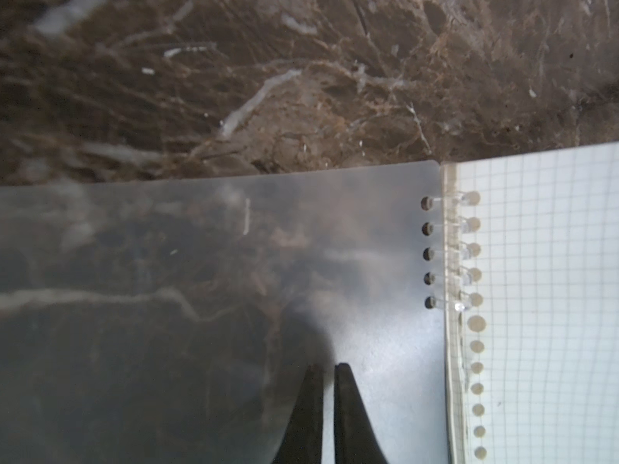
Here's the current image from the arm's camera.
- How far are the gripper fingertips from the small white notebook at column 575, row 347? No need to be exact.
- 10 cm, roughly.
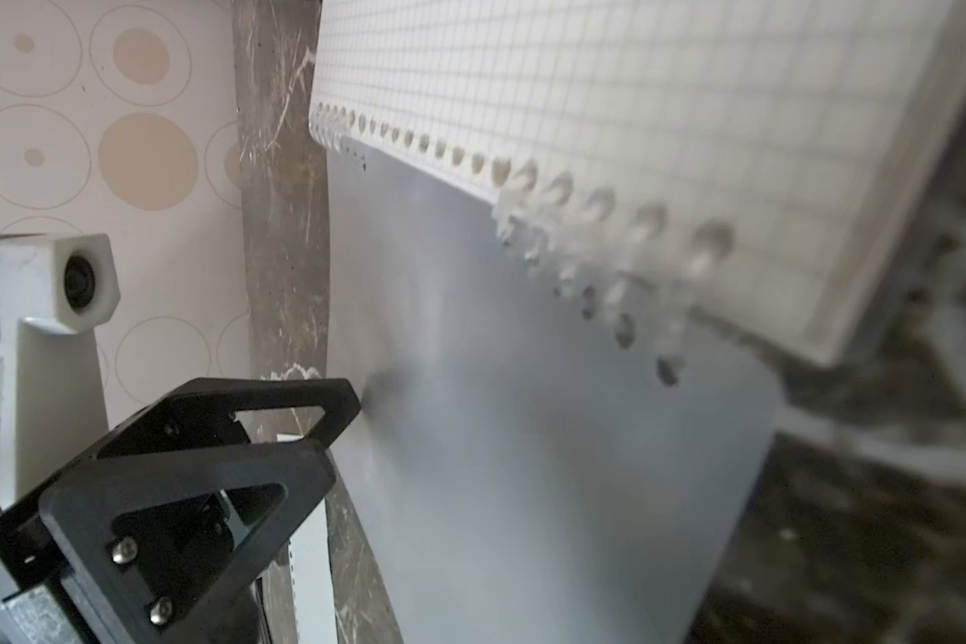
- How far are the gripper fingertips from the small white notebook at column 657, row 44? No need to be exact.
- 9 cm, roughly.
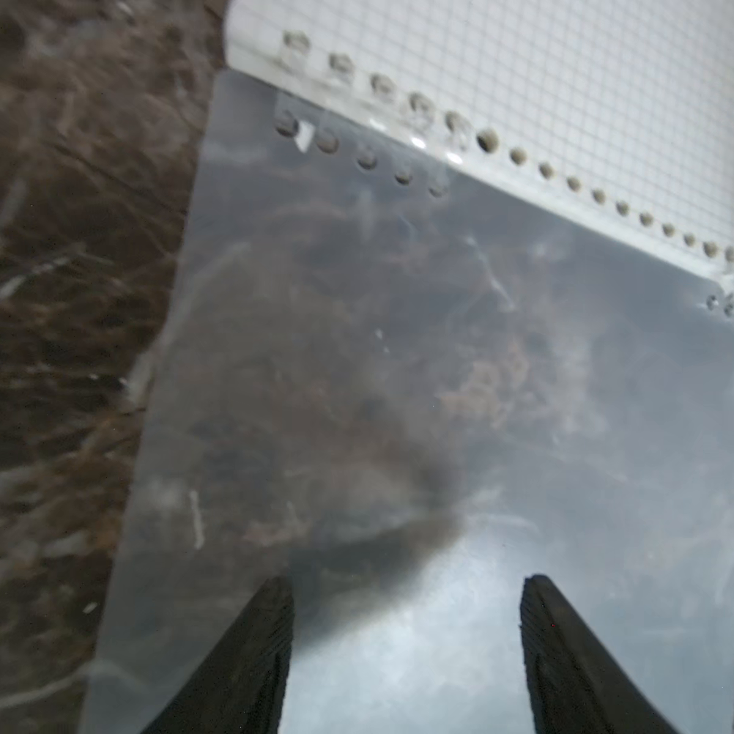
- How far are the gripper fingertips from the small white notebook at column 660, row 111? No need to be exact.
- 15 cm, roughly.
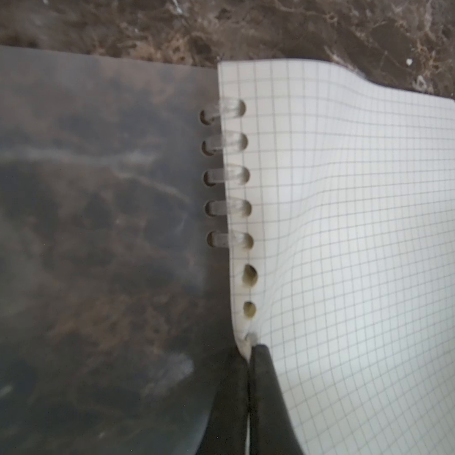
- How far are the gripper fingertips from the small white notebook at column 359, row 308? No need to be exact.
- 5 cm, roughly.
